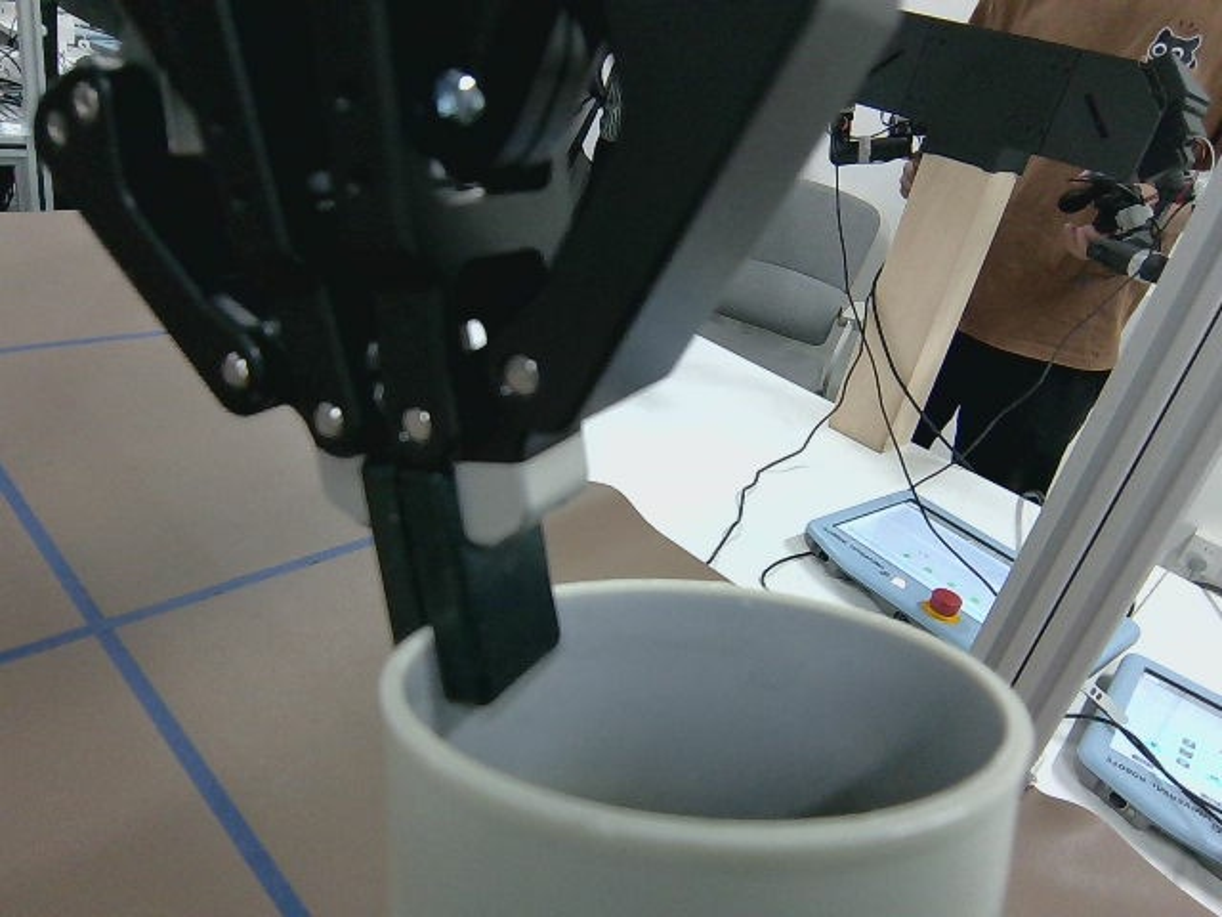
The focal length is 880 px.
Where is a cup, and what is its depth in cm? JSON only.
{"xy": [718, 749], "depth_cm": 17.0}
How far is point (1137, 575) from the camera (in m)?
0.47
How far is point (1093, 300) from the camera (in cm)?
141.6
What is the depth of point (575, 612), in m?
0.17
